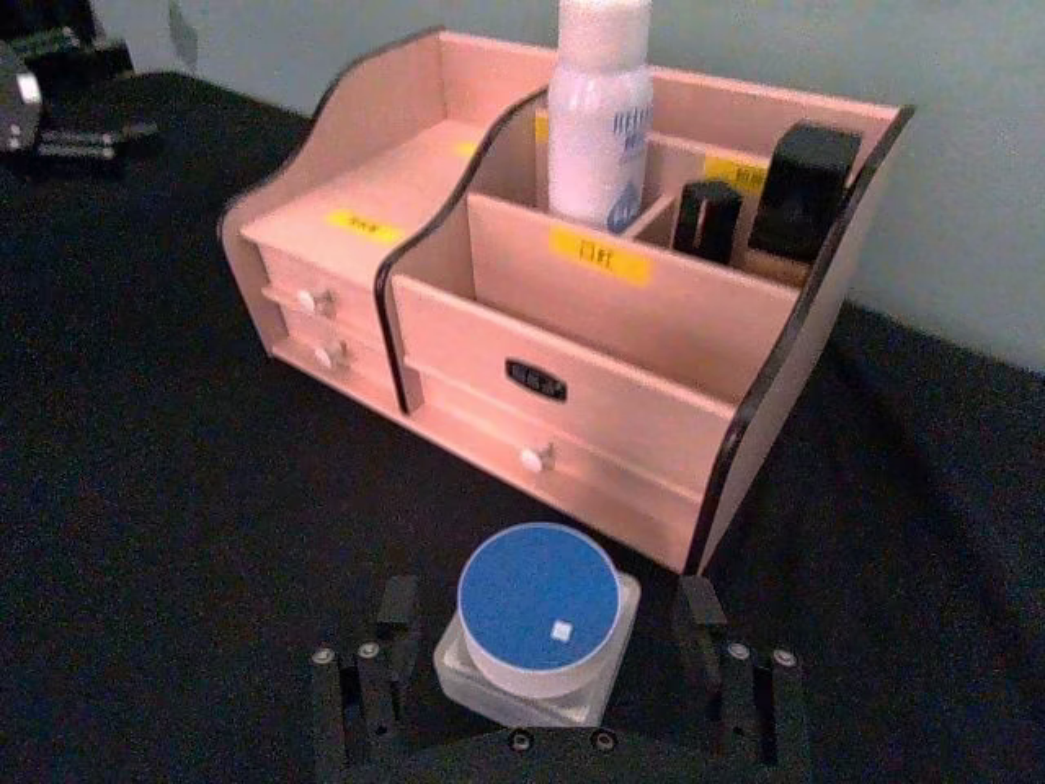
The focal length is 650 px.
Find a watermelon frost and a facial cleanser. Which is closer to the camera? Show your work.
Watermelon frost: at (541, 613), depth ≈ 20.5 cm
Facial cleanser: at (598, 113), depth ≈ 25.6 cm
Depths: 20.5 < 25.6
Answer: watermelon frost
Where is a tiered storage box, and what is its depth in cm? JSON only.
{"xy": [622, 374], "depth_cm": 23.5}
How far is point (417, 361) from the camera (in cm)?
31.2
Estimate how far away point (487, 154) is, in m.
0.309
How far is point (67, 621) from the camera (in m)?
0.268
